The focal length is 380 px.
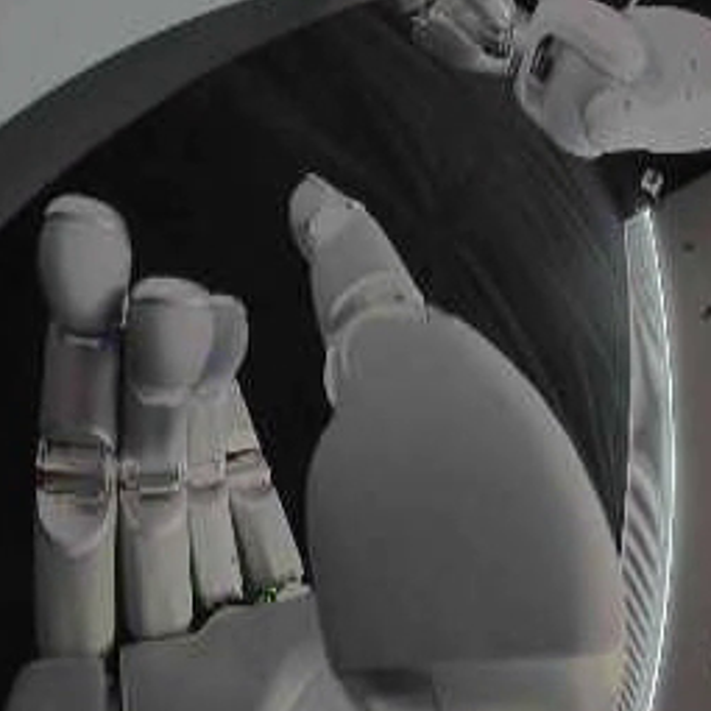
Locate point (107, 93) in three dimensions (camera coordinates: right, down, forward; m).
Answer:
(-0.145, -0.130, 0.174)

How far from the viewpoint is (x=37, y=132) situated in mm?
140

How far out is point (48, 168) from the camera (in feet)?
0.55

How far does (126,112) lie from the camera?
0.671ft

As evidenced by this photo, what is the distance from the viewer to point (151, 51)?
18.5 centimetres

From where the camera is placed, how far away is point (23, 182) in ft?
0.50

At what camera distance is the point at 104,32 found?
131mm

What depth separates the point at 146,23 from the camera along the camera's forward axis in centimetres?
15.3

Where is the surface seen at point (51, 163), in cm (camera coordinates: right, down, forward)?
(-17.8, -9.6, 16.6)

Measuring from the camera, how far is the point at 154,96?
0.22 meters

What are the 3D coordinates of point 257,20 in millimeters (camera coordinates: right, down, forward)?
(-77, -231, 268)

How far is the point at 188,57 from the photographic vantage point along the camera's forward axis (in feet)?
0.74
